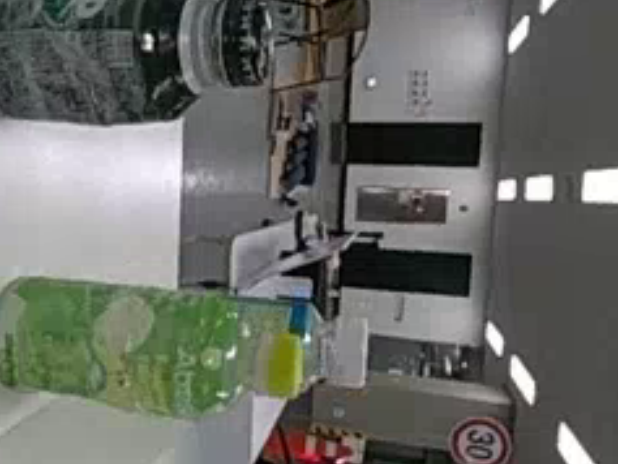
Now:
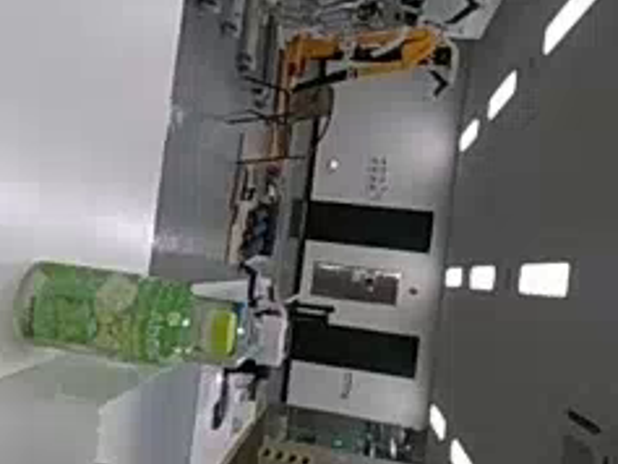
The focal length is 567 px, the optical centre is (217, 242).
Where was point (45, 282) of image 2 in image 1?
[25, 312]
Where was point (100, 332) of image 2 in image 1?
[107, 383]
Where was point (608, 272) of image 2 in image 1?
out of view
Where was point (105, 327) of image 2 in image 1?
[114, 375]
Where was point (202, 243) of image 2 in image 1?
[240, 180]
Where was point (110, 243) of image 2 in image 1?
[124, 225]
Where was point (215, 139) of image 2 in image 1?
hidden
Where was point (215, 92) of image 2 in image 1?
hidden
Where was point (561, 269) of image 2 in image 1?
out of view
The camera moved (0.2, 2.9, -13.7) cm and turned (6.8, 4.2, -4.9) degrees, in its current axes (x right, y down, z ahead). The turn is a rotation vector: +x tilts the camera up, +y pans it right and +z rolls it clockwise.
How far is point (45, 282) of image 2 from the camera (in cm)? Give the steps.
In image 1: (25, 312)
Lens distortion: small
With the camera's turn undone = (25, 312) rotated by (-6.8, -4.2, 4.9) degrees = (-36, 365)
Parallax in y = 365 - 282 = 83 px
Pixels from centre = 365 - 242 = 123 px
Depth = (focal length * move down - pixels from centre * move ahead) / parallax = (567 * 2.9 - 123 * (-13.7)) / 83 = (1644.3 - (-1685.1)) / 83 = 3329.4 / 83 = 40.1 cm
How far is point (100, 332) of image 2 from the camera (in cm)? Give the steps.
In image 1: (107, 383)
Lens distortion: small
With the camera's turn undone = (107, 383) rotated by (-6.8, -4.2, 4.9) degrees = (43, 448)
Parallax in y = 448 - 332 = 116 px
Pixels from centre = 448 - 242 = 206 px
Depth = (focal length * move down - pixels from centre * move ahead) / parallax = (567 * 2.9 - 206 * (-13.7)) / 116 = (1644.3 - (-2822.2)) / 116 = 4466.5 / 116 = 38.5 cm
